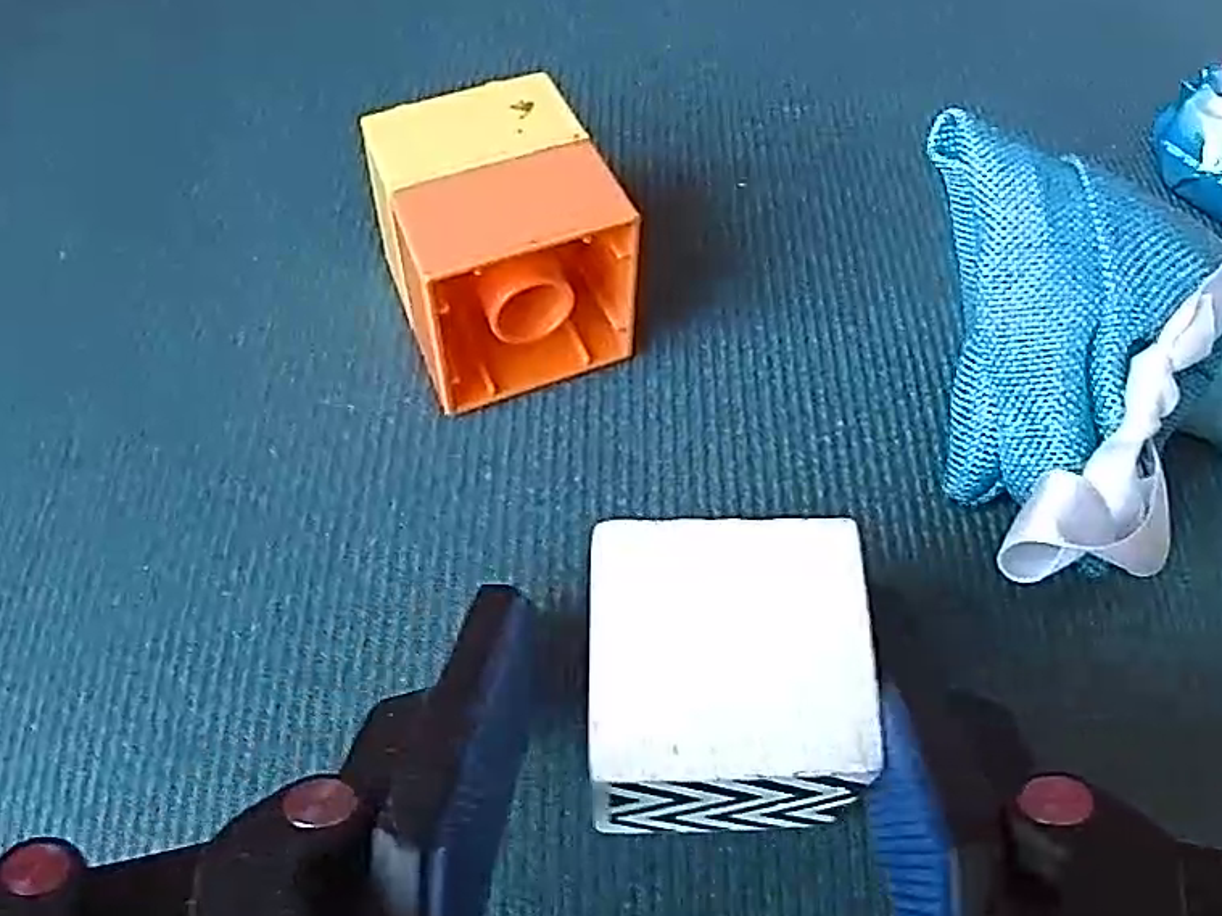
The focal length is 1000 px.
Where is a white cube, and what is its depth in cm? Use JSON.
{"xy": [731, 646], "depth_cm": 10.1}
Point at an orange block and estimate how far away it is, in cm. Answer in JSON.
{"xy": [514, 240], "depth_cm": 13.3}
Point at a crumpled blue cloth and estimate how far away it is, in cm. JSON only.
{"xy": [1094, 321], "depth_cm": 12.7}
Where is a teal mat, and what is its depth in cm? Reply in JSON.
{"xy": [47, 449], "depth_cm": 13.8}
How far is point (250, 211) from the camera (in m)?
0.175
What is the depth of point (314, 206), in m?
0.177
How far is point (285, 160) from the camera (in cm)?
18.5
